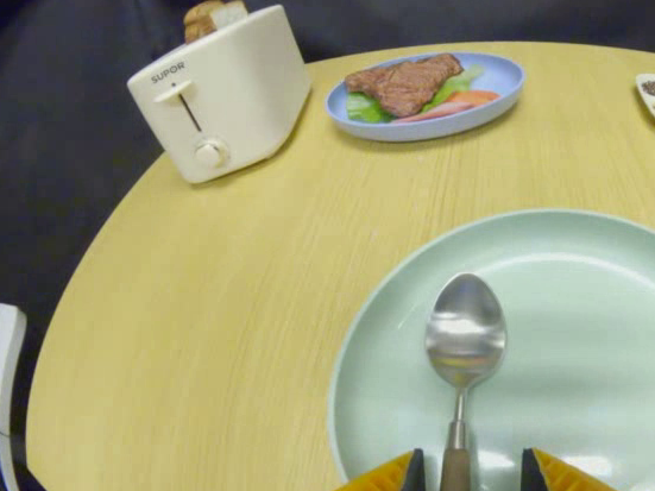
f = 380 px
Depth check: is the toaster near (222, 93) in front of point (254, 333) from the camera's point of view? Nope.
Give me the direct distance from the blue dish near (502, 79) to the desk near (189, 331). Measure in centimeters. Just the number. 39.1
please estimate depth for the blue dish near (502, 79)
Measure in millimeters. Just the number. 345
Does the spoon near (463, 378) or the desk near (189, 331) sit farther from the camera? desk
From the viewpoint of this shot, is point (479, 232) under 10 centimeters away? Nope.
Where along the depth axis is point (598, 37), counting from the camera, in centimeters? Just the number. 50.1
